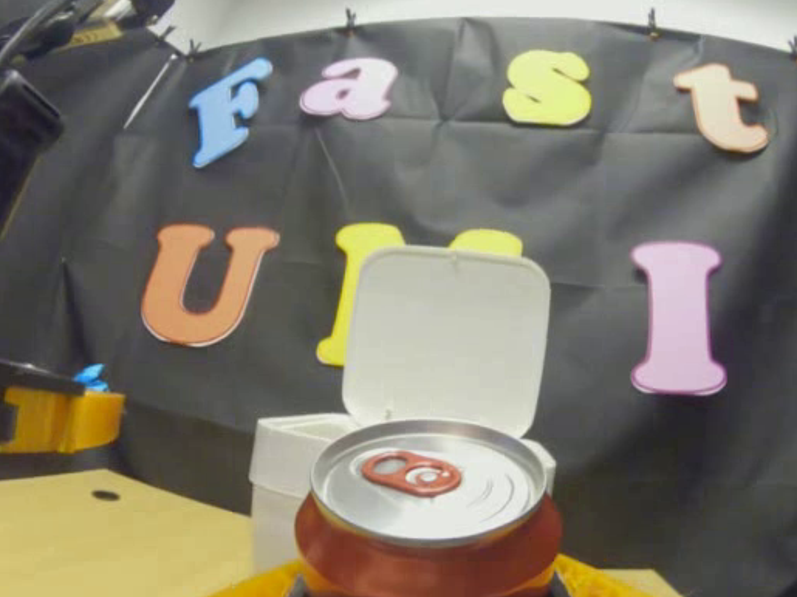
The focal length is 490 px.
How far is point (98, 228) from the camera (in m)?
1.002
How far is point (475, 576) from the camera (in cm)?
9.3
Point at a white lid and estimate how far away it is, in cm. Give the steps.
Pixel: (448, 320)
Endpoints: (349, 330), (545, 349)
Apparent size = √((545 - 349)² + (349 - 330)²) = 197 px
Physical size ≈ 19.5 cm
Depth = focal length × physical size / apparent size = 490 × 19.5 / 197 = 48.5 cm
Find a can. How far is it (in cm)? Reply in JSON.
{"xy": [426, 525], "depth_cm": 9.5}
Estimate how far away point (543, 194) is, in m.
0.906
